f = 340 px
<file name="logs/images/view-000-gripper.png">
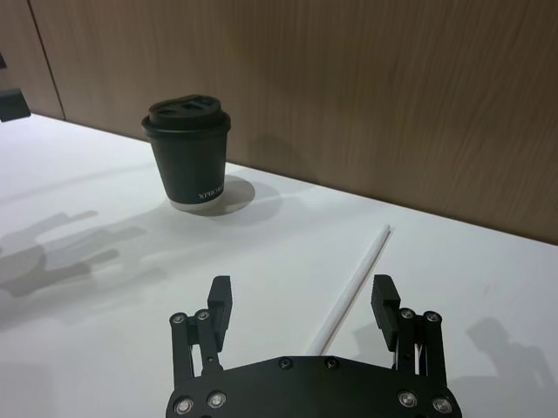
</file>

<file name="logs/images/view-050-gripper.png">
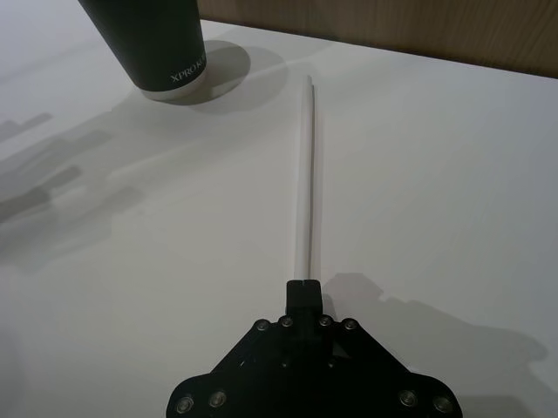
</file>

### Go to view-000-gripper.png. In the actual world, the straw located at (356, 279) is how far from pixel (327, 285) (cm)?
2.7

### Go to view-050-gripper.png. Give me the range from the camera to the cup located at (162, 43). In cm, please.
24.1

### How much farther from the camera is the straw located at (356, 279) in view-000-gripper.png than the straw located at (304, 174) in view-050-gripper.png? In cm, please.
7.3

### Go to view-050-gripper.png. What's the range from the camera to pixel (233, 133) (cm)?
25.7

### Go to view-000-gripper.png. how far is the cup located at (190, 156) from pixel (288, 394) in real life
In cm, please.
26.8

